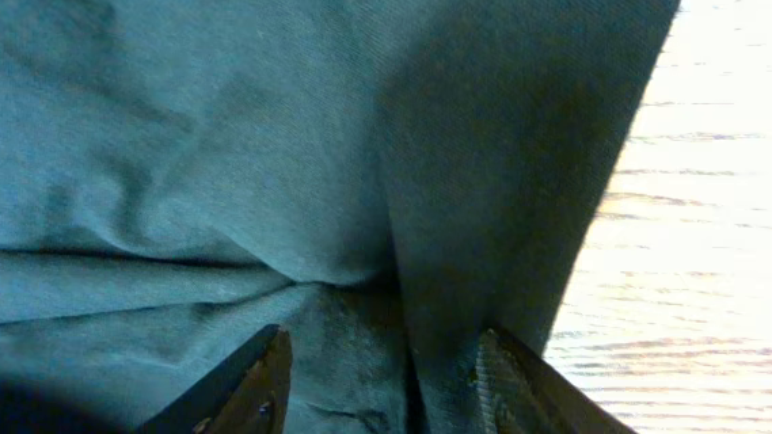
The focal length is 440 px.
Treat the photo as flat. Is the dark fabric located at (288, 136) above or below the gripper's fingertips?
The dark fabric located at (288, 136) appears above the gripper's fingertips in the photo.
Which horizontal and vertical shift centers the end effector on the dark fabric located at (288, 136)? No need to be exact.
I'd say 3 cm left and 3 cm up.
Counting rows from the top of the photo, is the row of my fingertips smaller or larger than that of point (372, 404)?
The row number is smaller for the fingertips.
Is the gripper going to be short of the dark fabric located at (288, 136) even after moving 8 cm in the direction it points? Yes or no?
no
